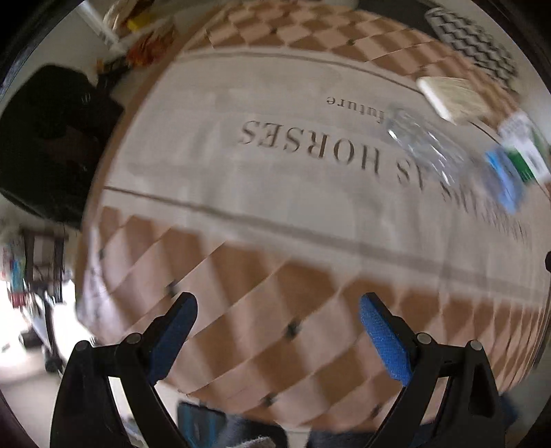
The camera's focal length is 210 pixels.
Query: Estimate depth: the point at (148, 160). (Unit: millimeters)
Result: 228 mm
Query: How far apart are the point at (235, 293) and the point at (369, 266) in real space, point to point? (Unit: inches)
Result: 5 in
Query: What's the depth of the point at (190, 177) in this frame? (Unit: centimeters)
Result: 22 cm
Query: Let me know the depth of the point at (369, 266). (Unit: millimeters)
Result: 187 mm
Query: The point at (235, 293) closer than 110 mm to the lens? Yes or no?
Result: no
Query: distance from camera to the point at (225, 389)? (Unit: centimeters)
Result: 18 cm
